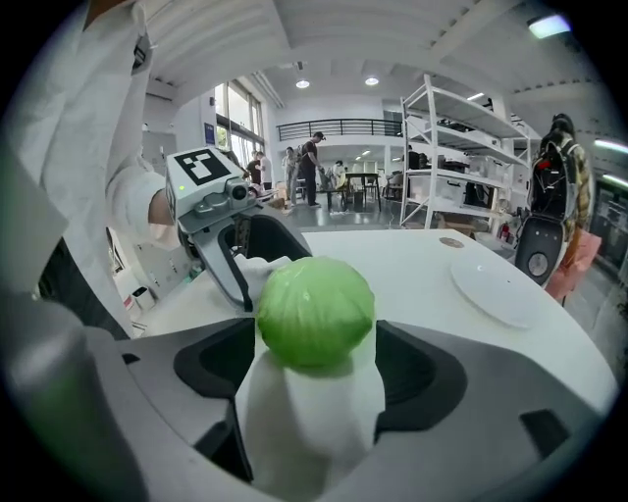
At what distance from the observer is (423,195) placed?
1.441 metres

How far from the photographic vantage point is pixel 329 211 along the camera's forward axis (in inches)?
120.61

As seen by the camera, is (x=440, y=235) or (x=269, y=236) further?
(x=440, y=235)

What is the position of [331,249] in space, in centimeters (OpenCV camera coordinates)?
(3.6, 0.0, 28.8)

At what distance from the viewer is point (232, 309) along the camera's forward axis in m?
0.161

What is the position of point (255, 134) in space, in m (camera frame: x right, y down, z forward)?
(-2.127, -4.295, 4.550)

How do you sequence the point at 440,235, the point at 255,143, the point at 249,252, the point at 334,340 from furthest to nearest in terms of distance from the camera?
the point at 255,143 > the point at 440,235 > the point at 249,252 > the point at 334,340

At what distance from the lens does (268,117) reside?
5099 millimetres

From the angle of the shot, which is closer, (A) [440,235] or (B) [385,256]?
(B) [385,256]

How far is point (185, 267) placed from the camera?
1568mm

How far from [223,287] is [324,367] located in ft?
0.344

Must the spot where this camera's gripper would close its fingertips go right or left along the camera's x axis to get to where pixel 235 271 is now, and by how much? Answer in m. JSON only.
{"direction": "left", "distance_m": 0.064}

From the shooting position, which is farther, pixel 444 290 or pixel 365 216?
pixel 365 216

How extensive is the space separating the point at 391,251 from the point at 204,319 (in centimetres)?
30.7

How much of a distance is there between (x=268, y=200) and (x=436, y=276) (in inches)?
127.65

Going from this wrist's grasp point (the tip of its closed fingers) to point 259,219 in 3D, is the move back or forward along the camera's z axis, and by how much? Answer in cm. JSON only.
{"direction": "forward", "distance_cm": 8.0}

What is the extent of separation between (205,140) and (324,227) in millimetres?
3008

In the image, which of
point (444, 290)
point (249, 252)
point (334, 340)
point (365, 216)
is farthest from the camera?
point (365, 216)

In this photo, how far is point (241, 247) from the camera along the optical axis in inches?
7.96

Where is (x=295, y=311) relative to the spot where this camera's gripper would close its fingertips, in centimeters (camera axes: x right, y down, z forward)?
(-0.3, -1.5, -2.1)

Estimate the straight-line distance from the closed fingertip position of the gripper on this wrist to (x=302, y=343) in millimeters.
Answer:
25

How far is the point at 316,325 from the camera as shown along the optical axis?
82 millimetres

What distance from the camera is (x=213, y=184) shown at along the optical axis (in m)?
0.141

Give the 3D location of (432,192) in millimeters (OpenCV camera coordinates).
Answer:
(1177, -560, 1179)

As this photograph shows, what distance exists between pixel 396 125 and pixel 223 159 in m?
8.886

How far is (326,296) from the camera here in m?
0.091

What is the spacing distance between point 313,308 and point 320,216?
2.746m
